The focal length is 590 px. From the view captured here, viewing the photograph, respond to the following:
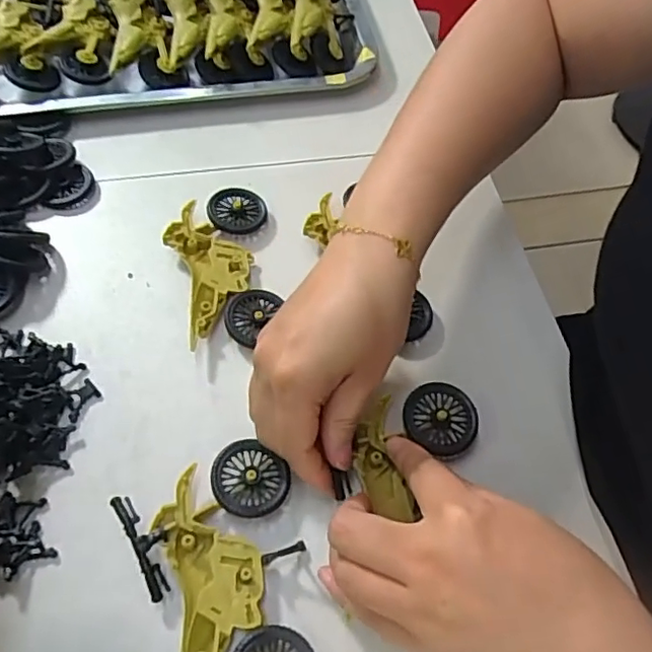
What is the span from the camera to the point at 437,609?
0.220m

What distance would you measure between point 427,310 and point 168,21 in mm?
314

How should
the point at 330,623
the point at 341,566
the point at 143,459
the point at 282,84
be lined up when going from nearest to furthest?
the point at 341,566 < the point at 330,623 < the point at 143,459 < the point at 282,84

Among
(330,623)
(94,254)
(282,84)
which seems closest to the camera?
(330,623)

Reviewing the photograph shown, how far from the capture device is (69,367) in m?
0.323

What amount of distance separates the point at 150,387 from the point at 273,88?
0.250 meters

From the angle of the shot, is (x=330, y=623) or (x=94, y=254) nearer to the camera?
(x=330, y=623)

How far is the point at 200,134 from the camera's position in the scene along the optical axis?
437mm

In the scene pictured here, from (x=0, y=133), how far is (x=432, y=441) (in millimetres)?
337

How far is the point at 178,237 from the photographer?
1.188 ft

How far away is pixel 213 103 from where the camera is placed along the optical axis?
0.434 metres

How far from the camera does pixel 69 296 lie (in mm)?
354

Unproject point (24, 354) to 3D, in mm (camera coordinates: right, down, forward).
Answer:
(-166, 16, 322)

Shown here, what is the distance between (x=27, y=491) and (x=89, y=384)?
6.0cm

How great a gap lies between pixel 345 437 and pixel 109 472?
12.1 cm

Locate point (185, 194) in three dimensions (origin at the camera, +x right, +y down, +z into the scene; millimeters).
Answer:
(-98, -92, 404)

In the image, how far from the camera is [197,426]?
0.313 meters

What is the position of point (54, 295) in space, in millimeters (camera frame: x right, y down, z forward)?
(-164, -18, 353)

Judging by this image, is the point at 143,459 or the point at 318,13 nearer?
the point at 143,459

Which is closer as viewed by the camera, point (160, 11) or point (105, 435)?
point (105, 435)

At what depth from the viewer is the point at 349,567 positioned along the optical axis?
23.7 centimetres

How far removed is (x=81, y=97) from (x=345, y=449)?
1.047ft

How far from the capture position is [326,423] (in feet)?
0.921
